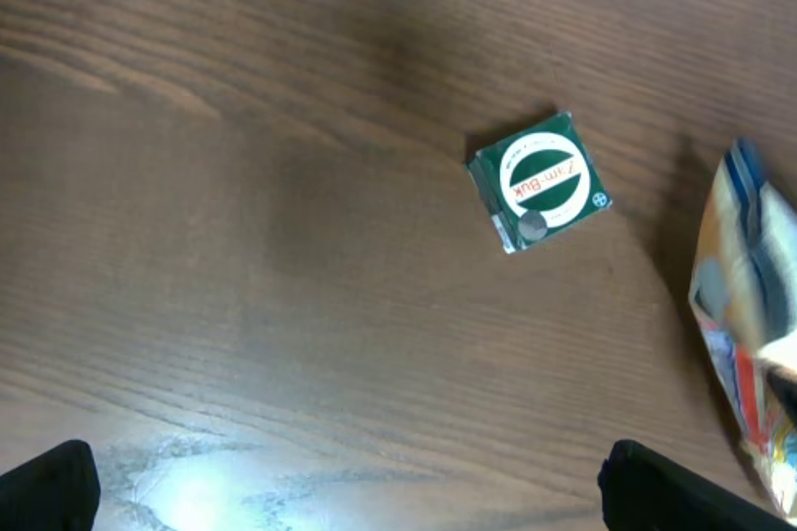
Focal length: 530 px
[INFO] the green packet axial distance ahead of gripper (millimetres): 233
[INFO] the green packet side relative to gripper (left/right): right
